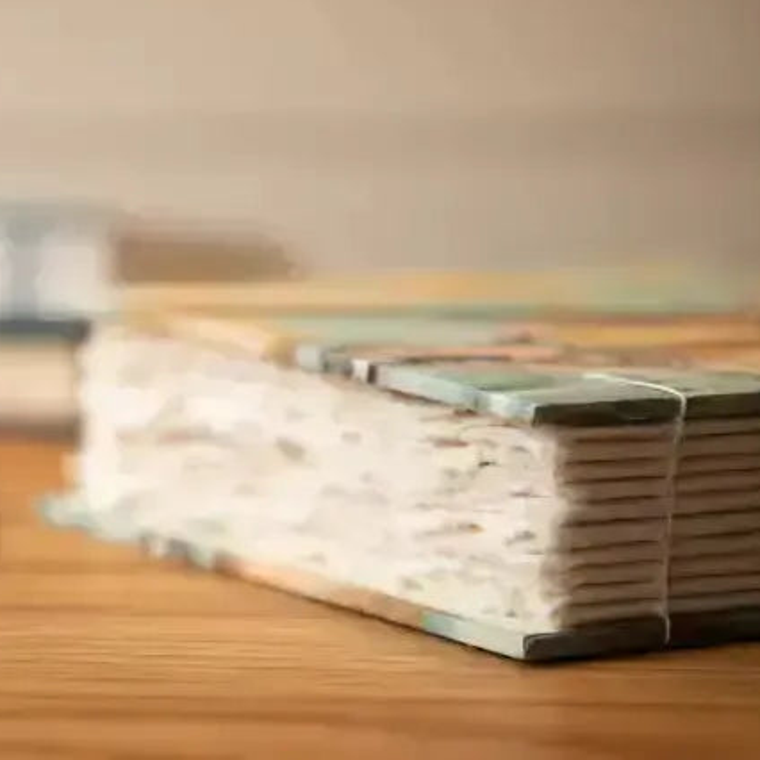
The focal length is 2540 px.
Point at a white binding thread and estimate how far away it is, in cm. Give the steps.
Position in the image: (668, 477)
Opposite edges: (650, 380), (668, 644)
Size in the image = √((668 − 650)² + (644 − 380)²) = 265 px
True size ≈ 4.2 cm
Depth = focal length × true size ÷ size in the image = 2540 × 4.2 ÷ 265 = 40.3 cm
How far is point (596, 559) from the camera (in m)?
0.400
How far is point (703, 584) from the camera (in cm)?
41.2
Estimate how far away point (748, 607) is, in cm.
41.5
